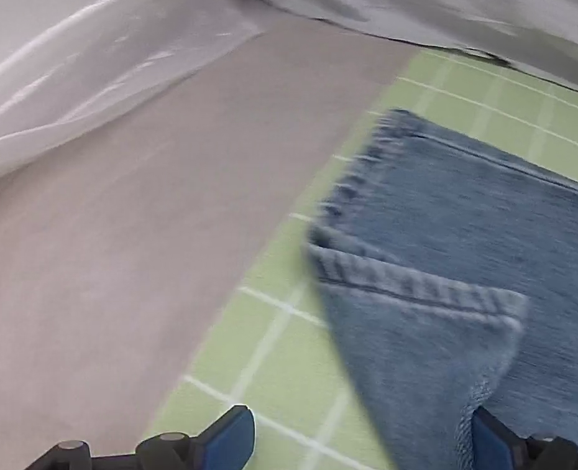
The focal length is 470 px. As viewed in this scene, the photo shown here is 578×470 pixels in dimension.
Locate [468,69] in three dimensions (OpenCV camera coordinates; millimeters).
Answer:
(129, -128, 313)

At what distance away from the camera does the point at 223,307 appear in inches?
8.12

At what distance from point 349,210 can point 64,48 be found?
0.774 ft

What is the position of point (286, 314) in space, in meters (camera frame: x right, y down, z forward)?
(-0.001, 0.035, 0.201)

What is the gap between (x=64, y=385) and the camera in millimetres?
189

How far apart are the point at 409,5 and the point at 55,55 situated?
0.27m

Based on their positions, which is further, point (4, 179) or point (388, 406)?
point (4, 179)

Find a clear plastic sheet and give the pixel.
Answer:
(48,59)

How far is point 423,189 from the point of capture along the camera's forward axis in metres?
0.23

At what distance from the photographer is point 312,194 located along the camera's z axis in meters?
0.24

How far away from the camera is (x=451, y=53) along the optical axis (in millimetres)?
327

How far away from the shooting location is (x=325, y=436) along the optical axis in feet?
0.55

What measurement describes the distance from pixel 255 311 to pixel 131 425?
2.93 inches

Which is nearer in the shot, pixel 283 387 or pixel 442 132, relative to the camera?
pixel 283 387

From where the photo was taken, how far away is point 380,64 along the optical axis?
31.9 cm

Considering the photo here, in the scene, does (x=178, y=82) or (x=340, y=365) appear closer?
(x=340, y=365)

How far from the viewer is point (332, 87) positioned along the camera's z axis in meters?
0.30

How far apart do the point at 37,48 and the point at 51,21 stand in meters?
0.07
